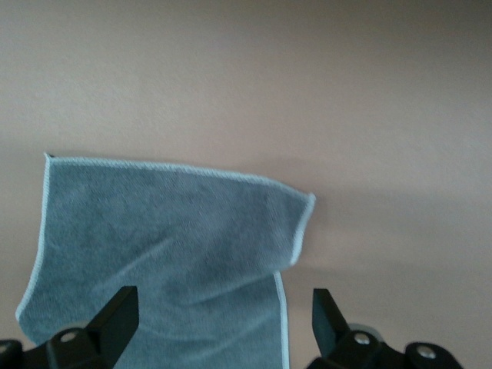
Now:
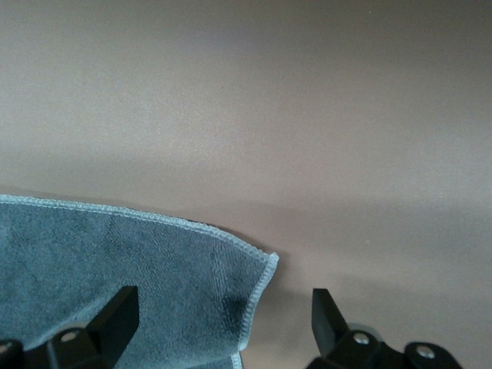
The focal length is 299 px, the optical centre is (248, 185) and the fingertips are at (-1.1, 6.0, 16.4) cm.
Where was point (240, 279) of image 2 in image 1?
[289, 214]
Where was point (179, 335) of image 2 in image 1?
[240, 260]
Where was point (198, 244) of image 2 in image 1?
[250, 191]
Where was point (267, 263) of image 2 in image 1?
[308, 202]
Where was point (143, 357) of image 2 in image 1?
[209, 280]
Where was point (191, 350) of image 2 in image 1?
[254, 268]
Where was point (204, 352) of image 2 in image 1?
[265, 268]
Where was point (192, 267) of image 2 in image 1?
[245, 210]
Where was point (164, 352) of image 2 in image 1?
[228, 273]
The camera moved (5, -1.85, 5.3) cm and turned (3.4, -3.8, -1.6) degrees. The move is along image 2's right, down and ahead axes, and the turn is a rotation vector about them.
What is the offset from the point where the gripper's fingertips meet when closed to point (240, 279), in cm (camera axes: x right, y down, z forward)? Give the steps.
Match in image 1: (289, 214)
Lens distortion: small
Corrected for the turn = (289, 214) rotated by (-3.4, 3.8, 1.6) degrees = (309, 234)
Shift in x = 309 − 240 = 69 px
Pixels from centre = 309 − 248 = 61 px
Depth = (focal length × move right − pixels from centre × move ahead) ÷ shift = (299 × 5 − 61 × 5.3) ÷ 69 = (1495 − 323.3) ÷ 69 = 1171.7 ÷ 69 = 17.0 cm
Right of the camera = (x − centre x) × depth ÷ focal length = (240 − 248) × 17.0 ÷ 299 = -0.5 cm
Down from the camera = (y − centre y) × depth ÷ focal length = (279 − 185) × 17.0 ÷ 299 = 5.3 cm
Offset = (right, down, depth) − fingertips = (-0.5, 5.3, 17.0) − (-1.1, 6.0, 16.4) = (0.6, -0.7, 0.6) cm
Between the fingers? maybe
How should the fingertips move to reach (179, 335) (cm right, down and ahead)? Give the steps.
Match in image 1: (240, 260)
Lens distortion: small
Corrected for the turn = (240, 260) rotated by (-3.4, 3.8, 1.6) degrees = (257, 279)
Shift in x = 257 − 179 = 78 px
Pixels from centre = 257 − 248 = 9 px
Depth = (focal length × move right − pixels from centre × move ahead) ÷ shift = (299 × 5 − 9 × 5.3) ÷ 78 = (1495 − 47.7) ÷ 78 = 1447.3 ÷ 78 = 18.6 cm
Right of the camera = (x − centre x) × depth ÷ focal length = (179 − 248) × 18.6 ÷ 299 = -4.3 cm
Down from the camera = (y − centre y) × depth ÷ focal length = (335 − 185) × 18.6 ÷ 299 = 9.3 cm
Offset = (right, down, depth) − fingertips = (-4.3, 9.3, 18.6) − (-1.1, 6.0, 16.4) = (-3.2, 3.3, 2.2) cm
Between the fingers? no
